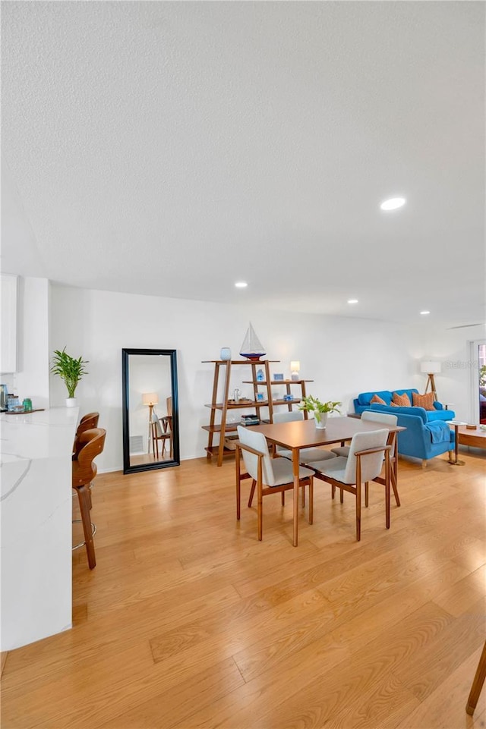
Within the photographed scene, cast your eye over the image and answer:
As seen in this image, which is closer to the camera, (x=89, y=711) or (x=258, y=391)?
(x=89, y=711)

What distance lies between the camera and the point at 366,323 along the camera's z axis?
6805 mm

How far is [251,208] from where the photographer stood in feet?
6.63

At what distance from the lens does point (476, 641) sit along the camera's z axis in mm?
1526

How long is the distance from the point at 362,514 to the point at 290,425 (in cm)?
105

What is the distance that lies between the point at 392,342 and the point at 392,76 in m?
7.00

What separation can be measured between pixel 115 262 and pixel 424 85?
266 cm

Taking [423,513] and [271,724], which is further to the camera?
[423,513]

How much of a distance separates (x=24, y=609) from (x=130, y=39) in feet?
8.16

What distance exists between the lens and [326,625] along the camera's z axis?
1.64 meters

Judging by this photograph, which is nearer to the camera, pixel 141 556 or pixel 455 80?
pixel 455 80

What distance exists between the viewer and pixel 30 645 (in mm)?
1557

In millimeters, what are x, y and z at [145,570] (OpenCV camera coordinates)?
(-673, 1424, 2102)

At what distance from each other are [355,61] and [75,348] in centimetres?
396

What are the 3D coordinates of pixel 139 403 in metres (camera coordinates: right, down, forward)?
(-1.43, 0.54, 4.21)

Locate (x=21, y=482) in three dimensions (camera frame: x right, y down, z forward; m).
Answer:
(-1.15, 0.61, 1.58)

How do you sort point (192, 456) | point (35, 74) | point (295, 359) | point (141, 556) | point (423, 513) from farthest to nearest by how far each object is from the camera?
1. point (295, 359)
2. point (192, 456)
3. point (423, 513)
4. point (141, 556)
5. point (35, 74)

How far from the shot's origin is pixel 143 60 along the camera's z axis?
1.02m

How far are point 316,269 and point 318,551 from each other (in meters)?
2.62

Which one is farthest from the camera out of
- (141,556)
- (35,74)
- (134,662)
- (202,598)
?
(141,556)

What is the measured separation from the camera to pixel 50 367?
3701 mm

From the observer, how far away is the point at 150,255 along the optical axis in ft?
9.21

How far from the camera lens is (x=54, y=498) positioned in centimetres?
167
